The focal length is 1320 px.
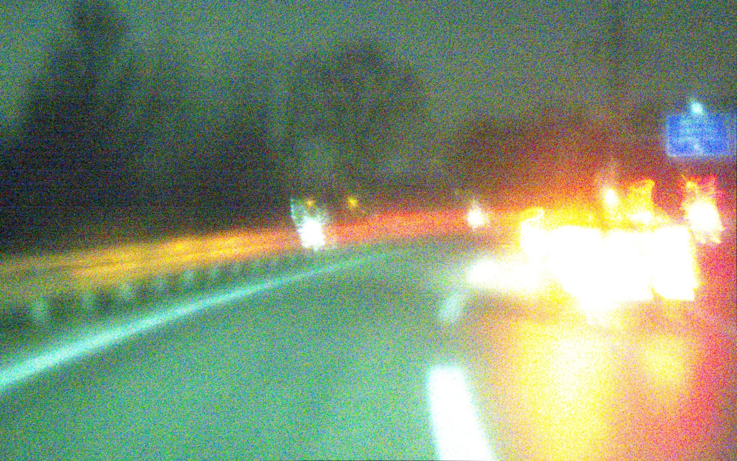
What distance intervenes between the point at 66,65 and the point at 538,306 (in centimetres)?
2833

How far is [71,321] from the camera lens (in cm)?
1685

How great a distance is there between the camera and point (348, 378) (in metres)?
11.8

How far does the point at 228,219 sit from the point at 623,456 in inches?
1407

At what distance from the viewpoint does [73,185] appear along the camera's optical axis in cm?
2978

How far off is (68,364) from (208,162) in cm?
3121

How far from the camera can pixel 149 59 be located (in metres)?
41.0

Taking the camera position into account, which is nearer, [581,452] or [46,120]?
[581,452]

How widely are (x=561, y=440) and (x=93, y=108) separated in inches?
1141

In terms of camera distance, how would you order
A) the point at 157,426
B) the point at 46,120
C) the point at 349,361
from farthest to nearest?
1. the point at 46,120
2. the point at 349,361
3. the point at 157,426

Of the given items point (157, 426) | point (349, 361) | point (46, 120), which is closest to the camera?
point (157, 426)

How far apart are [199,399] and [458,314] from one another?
9.34m

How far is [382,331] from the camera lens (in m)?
16.6

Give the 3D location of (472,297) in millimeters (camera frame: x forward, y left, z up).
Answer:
(23267, -1881, -1250)

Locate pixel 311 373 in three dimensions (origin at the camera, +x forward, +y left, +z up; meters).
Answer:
(12.11, 0.50, -1.35)

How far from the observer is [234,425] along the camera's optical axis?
9.19 meters

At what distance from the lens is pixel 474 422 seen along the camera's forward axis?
31.5 ft

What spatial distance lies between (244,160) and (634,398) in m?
33.2

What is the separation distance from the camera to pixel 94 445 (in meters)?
8.45

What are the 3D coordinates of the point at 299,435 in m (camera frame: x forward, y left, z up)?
(8.84, 0.45, -1.39)

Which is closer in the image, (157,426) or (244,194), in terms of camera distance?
(157,426)

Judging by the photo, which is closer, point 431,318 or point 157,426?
point 157,426

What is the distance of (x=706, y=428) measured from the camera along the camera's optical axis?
31.4 feet
